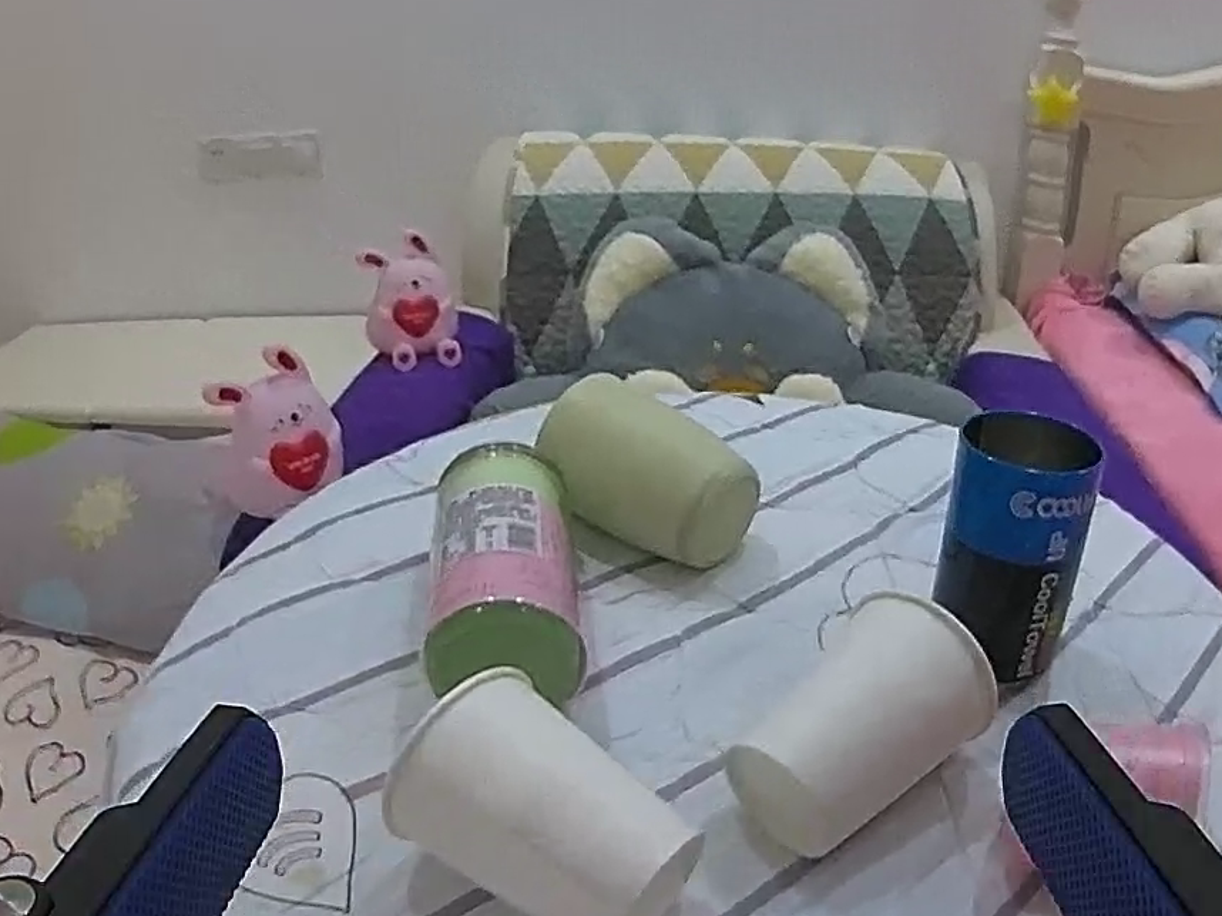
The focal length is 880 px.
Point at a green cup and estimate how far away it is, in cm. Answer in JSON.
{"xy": [650, 470], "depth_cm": 44.1}
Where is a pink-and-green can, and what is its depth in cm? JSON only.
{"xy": [504, 570], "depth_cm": 34.5}
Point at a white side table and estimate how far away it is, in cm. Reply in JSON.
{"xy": [141, 365], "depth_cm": 137.3}
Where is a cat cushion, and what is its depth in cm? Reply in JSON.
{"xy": [725, 335], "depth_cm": 106.1}
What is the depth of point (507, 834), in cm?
24.9
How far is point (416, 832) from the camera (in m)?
0.264
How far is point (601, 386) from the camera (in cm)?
47.6
